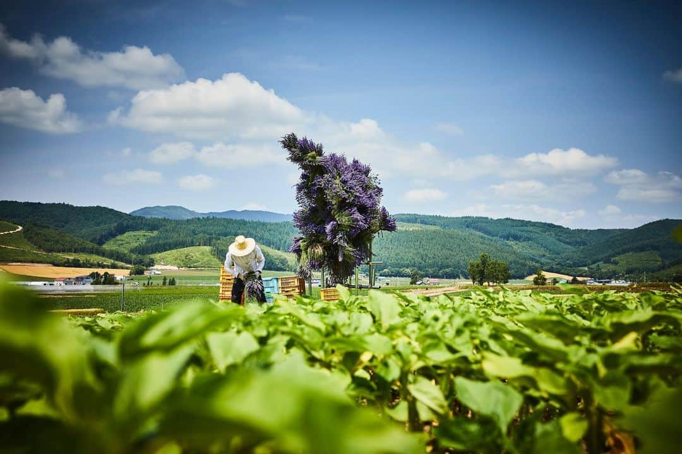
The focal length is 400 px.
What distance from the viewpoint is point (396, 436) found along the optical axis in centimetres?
42

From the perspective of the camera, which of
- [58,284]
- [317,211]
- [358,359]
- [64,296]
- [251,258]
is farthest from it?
[58,284]

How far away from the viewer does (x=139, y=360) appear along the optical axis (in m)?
0.65

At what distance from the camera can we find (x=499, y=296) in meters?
2.77

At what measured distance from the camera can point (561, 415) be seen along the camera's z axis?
1196mm

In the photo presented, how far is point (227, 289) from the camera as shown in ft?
40.4

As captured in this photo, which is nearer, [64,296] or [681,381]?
[681,381]

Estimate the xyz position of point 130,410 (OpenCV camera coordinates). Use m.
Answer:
(-0.29, 0.26, 0.56)

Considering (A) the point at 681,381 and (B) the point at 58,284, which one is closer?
(A) the point at 681,381

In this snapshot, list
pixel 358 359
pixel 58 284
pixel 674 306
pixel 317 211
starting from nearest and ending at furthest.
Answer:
pixel 358 359
pixel 674 306
pixel 317 211
pixel 58 284

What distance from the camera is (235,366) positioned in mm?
906

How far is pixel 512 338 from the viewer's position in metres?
1.37

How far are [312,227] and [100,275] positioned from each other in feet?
241

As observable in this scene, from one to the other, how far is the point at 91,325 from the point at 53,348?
1.48 meters

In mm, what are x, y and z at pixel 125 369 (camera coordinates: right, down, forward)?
(-324, 216, 608)

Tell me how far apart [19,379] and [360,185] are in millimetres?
14348

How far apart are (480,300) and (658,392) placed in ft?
6.71

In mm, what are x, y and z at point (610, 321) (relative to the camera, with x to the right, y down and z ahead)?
(809, 285, 1212)

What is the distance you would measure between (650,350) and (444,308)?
87 centimetres

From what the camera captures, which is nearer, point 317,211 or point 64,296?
point 317,211

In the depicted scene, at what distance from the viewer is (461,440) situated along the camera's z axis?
861mm

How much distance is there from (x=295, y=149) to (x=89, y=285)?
62558 millimetres

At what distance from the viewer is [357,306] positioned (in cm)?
223
